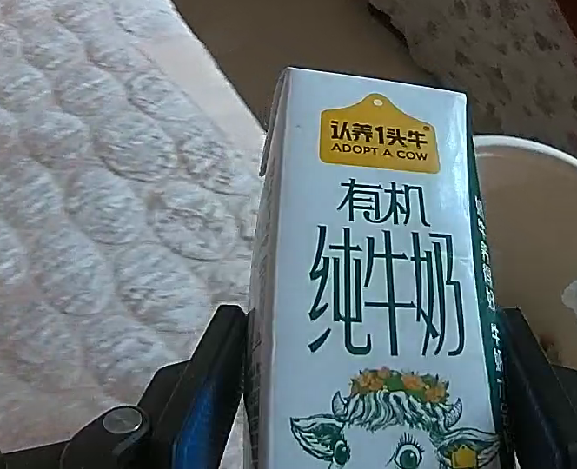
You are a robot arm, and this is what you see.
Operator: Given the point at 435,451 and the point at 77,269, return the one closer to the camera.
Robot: point at 435,451
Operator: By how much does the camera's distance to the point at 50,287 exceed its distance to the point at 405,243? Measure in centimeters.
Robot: 10.4
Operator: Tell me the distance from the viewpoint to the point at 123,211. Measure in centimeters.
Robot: 22.4
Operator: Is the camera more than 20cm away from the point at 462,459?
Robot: No.
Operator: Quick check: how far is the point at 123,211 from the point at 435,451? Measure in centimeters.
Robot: 17.5
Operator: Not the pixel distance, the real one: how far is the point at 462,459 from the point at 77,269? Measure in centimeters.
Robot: 17.2
